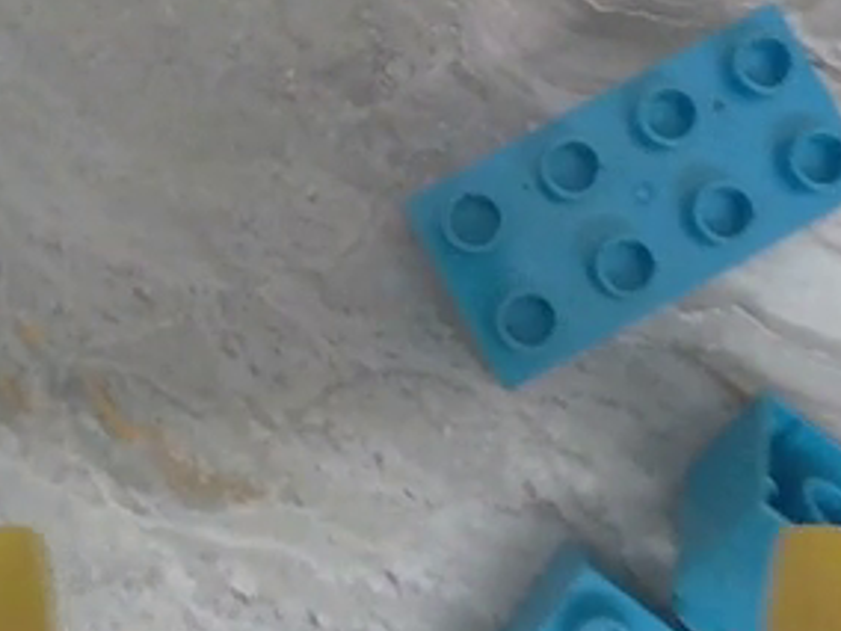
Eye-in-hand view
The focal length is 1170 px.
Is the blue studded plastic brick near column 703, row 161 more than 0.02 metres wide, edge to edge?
yes
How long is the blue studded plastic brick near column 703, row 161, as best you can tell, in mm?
63
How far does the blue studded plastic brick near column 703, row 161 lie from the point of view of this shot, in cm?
17.1
